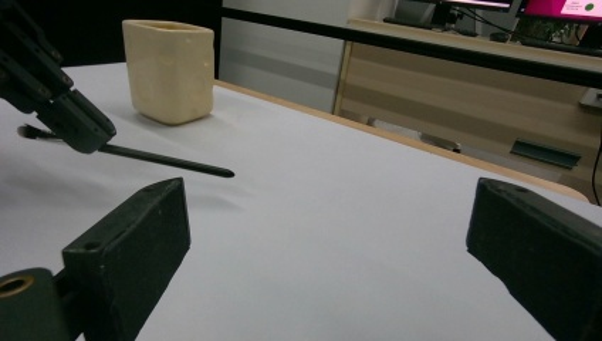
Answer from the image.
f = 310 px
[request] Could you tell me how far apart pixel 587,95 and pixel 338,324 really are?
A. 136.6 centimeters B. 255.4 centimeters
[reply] A. 136.6 centimeters
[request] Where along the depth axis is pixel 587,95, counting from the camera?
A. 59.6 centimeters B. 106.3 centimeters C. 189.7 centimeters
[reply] B. 106.3 centimeters
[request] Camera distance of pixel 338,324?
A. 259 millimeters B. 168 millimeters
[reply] B. 168 millimeters
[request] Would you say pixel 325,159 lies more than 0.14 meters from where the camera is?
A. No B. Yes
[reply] B. Yes
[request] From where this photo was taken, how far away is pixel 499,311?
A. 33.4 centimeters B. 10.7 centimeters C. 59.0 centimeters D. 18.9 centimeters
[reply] D. 18.9 centimeters
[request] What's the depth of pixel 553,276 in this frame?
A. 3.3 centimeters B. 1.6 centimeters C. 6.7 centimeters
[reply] C. 6.7 centimeters
